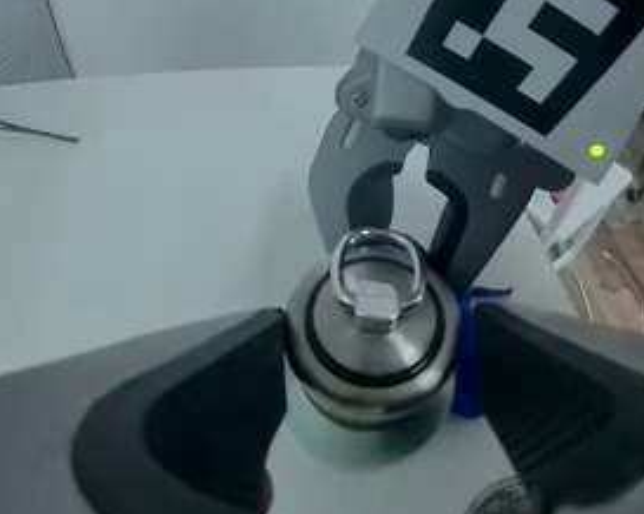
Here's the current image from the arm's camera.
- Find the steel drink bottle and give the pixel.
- [371, 340]
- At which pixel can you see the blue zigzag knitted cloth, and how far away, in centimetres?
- not in frame
